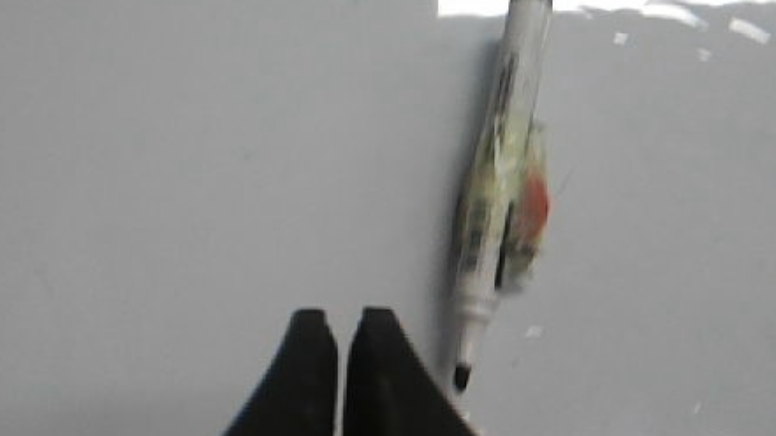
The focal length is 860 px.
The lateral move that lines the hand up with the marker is 0.055 metres to the right.
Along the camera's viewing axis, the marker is 0.279 metres out.
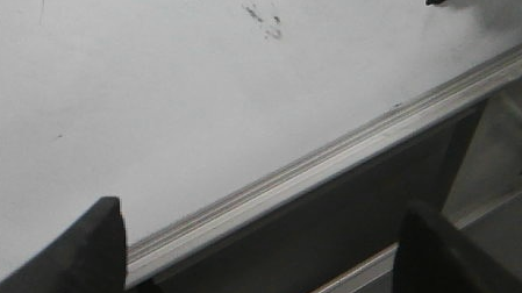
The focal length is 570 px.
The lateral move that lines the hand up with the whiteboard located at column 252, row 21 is 0.002 metres to the left.
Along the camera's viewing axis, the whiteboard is 0.285 metres out.
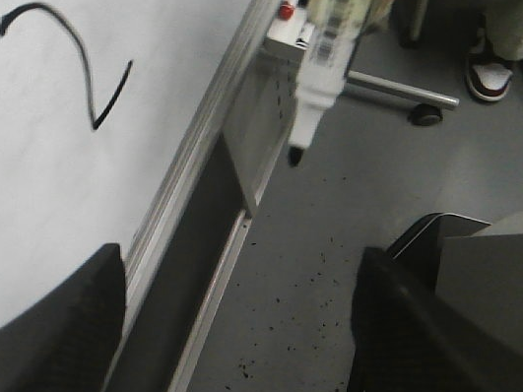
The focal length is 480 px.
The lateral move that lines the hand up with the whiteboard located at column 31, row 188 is 0.094 metres to the left.
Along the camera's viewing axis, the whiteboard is 0.222 metres out.
